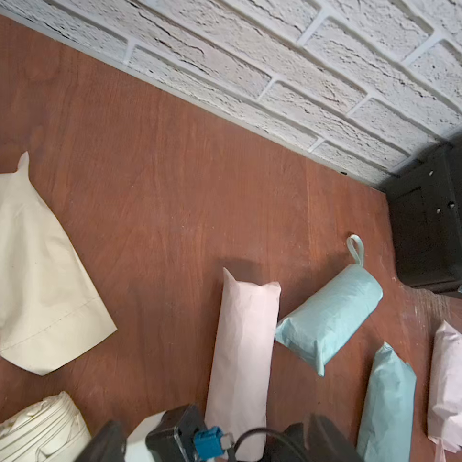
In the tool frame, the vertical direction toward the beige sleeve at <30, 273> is down.
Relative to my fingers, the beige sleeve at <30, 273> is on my left.
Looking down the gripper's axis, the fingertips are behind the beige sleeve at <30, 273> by 16cm.
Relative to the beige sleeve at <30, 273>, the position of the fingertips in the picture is lower.
